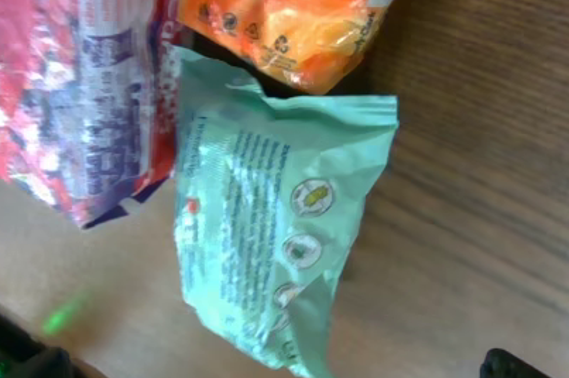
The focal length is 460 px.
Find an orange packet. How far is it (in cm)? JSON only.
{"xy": [290, 7], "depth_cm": 11.6}
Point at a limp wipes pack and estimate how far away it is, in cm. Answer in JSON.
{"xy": [283, 158], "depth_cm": 12.7}
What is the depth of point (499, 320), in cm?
16.3
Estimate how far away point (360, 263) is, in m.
0.180
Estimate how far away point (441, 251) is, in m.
0.159
